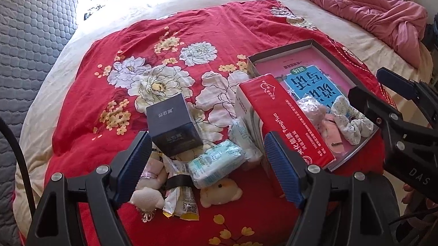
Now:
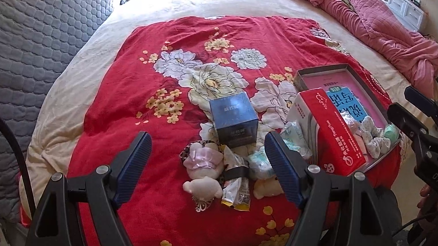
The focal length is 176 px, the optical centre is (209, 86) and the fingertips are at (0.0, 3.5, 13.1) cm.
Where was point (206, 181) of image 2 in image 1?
[145, 191]
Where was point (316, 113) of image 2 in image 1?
[259, 106]
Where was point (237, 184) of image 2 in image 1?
[175, 194]
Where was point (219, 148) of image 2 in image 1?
[160, 156]
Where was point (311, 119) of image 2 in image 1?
[253, 115]
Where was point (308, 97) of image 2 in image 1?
[249, 88]
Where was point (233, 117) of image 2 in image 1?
[167, 123]
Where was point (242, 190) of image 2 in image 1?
[185, 199]
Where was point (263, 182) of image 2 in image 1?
[205, 190]
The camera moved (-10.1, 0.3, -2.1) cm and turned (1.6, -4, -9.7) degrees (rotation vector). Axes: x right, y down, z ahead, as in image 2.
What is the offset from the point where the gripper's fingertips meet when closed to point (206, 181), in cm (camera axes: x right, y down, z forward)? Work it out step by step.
Same point in image 1: (145, 191)
Lens distortion: too large to triangulate
Estimated depth ~ 23.7 cm
Right of the camera ~ -0.5 cm
Down from the camera ~ 14.2 cm
From the fingertips = (right, down, depth) - fingertips = (-0.5, 14.2, 23.7) - (0.0, 3.5, 13.1) = (-0.5, 10.7, 10.6) cm
Between the fingers? no
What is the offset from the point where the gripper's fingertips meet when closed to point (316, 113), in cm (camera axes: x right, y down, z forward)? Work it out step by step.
Same point in image 1: (259, 106)
Lens distortion: too large to triangulate
Estimated depth ~ 25.8 cm
Right of the camera ~ 18.1 cm
Down from the camera ~ 4.6 cm
From the fingertips = (right, down, depth) - fingertips = (18.1, 4.6, 25.8) - (0.0, 3.5, 13.1) = (18.1, 1.1, 12.7) cm
Between the fingers? no
